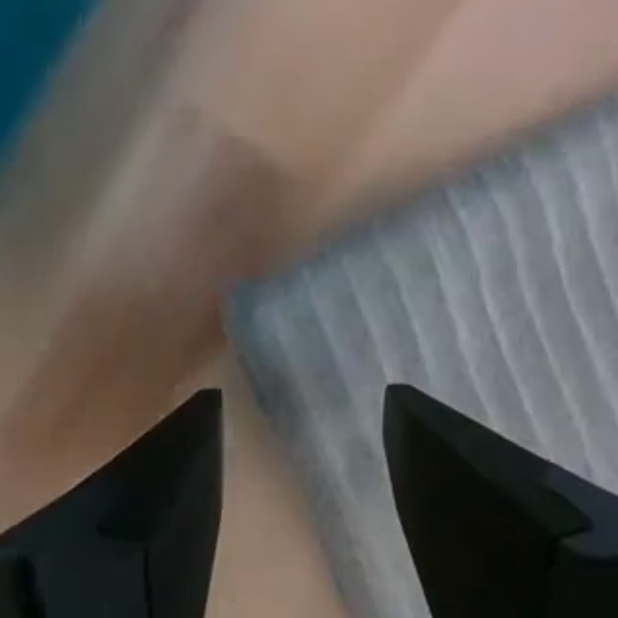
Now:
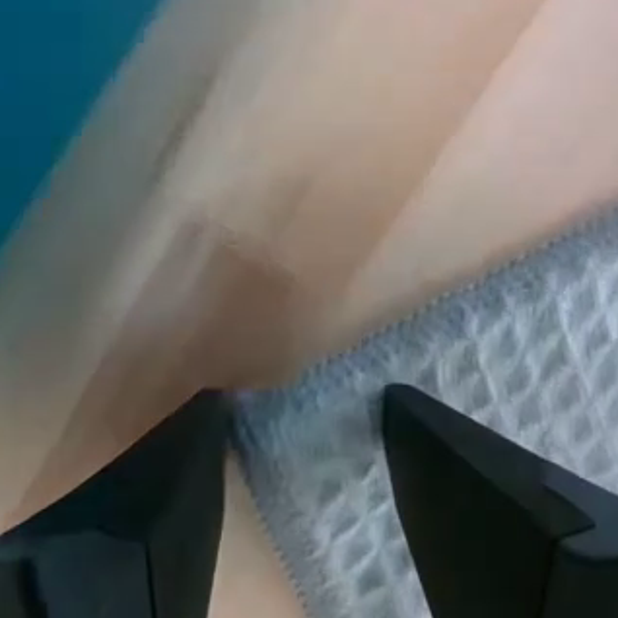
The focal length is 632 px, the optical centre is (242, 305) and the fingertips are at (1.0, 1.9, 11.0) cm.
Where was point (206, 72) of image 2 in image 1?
out of view
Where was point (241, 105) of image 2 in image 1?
[231, 11]
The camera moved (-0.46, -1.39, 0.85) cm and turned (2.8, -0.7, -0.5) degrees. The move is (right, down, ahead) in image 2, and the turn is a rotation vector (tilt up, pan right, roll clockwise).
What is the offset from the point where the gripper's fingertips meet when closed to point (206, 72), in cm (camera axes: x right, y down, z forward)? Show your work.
Same point in image 1: out of view, so can't triangulate
Depth ≈ 10.6 cm
Right of the camera = (x − centre x) × depth ÷ focal length = (206 − 242) × 10.6 ÷ 632 = -0.6 cm
Down from the camera = (y − centre y) × depth ÷ focal length = (72 − 305) × 10.6 ÷ 632 = -3.9 cm
From the fingertips = (right, down, depth) − fingertips = (-0.6, -3.9, 10.6) − (1.0, 1.9, 11.0) = (-1.6, -5.8, -0.4) cm
If I closed now, would that point be between the fingertips? no
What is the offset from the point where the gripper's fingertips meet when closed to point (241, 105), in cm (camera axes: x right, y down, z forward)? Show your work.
Same point in image 1: (231, 11)
Lens distortion: small
Corrected for the turn = (231, 11) rotated by (-2.8, 0.7, 0.5) degrees = (241, 48)
Shift in y = 48 − 105 = -57 px
Pixels from centre = 48 − 305 = -257 px
Depth = (focal length × move down − pixels from centre × move ahead) ÷ shift = (632 × (-1.39) − (-257) × 0.85) ÷ (-57) = (-878.48 − (-218.45)) ÷ (-57) = -660.03 ÷ (-57) = 11.6 cm
Right of the camera = (x − centre x) × depth ÷ focal length = (241 − 242) × 11.6 ÷ 632 = 0.0 cm
Down from the camera = (y − centre y) × depth ÷ focal length = (105 − 305) × 11.6 ÷ 632 = -3.7 cm
From the fingertips = (right, down, depth) − fingertips = (0.0, -3.7, 11.6) − (1.0, 1.9, 11.0) = (-1.0, -5.6, 0.6) cm
If I closed now, would that point be between the fingertips? no
